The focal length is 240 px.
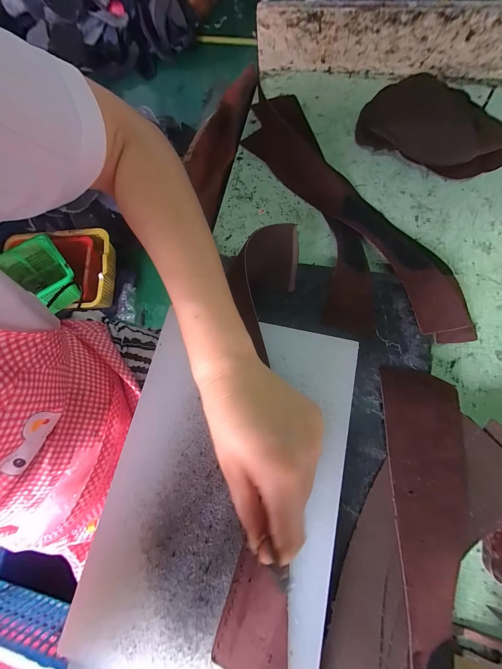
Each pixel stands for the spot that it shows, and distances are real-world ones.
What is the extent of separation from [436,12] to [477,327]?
0.43 meters

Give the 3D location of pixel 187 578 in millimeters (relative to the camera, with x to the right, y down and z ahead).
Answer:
(-51, 198, 196)

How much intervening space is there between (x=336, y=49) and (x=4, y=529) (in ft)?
2.77

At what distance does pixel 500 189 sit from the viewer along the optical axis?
322 mm

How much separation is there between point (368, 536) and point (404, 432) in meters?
0.10

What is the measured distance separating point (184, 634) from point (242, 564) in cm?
6.6

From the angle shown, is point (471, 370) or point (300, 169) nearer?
point (471, 370)

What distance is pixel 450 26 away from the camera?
1.097 ft

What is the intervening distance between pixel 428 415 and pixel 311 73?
555 mm

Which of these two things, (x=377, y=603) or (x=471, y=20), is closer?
(x=377, y=603)

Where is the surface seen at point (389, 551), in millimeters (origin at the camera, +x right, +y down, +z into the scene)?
(117, 183, 203)

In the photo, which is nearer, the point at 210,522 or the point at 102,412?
the point at 210,522

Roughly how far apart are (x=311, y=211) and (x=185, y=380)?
0.927ft

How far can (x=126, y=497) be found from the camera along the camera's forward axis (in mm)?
214

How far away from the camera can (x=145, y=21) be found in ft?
5.14

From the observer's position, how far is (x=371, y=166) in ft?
1.15

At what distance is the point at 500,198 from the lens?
320 millimetres

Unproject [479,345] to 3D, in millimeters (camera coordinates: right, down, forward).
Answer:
(261, 13, 276)

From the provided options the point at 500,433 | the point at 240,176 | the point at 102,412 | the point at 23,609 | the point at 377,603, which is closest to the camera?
the point at 377,603

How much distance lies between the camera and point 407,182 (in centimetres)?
33.6

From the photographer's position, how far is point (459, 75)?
0.38 metres

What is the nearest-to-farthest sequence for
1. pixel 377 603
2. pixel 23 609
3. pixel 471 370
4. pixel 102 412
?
pixel 377 603 → pixel 471 370 → pixel 102 412 → pixel 23 609

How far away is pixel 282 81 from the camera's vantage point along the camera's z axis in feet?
1.35
